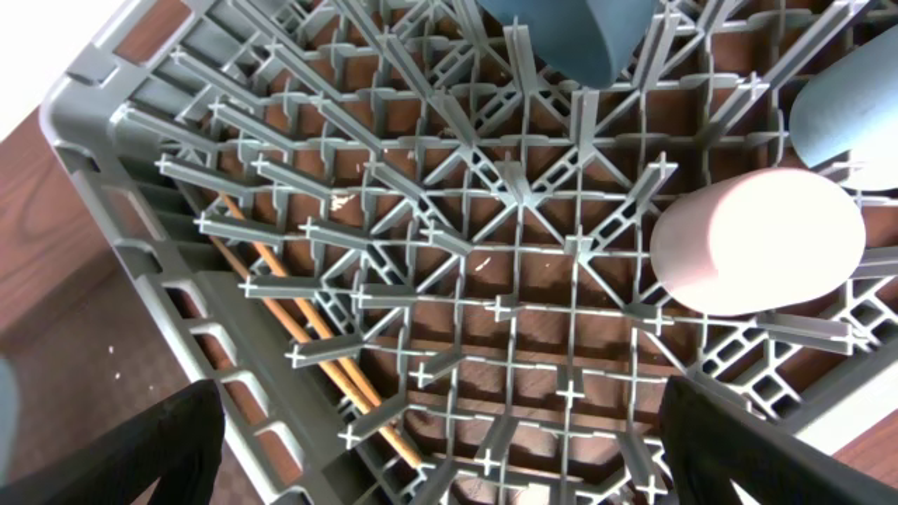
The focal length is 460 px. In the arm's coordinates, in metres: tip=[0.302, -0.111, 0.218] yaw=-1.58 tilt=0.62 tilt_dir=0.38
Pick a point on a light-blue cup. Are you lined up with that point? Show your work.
Light-blue cup: at (843, 117)
Spot straight below the gripper: (532, 345)
Error right in the image: about 0.159 m
Error up in the image: about 0.117 m
Image right, in the arm's axes = (cos(yaw), sin(yaw)) = (cos(-1.58), sin(-1.58)) = (-0.009, -1.000)
Image up, in the arm's axes = (-sin(yaw), cos(yaw)) = (1.000, -0.009)
Move = error right * image right + error up * image up = 0.159 * (-0.009, -1.000) + 0.117 * (1.000, -0.009) = (0.116, -0.160) m
New position = tip + move = (0.302, -0.111) + (0.116, -0.160) = (0.418, -0.271) m
Length of the move = sqrt(0.116^2 + (-0.160)^2) = 0.198 m
Lined up (within 0.02 m)? 0.198 >= 0.02, so no
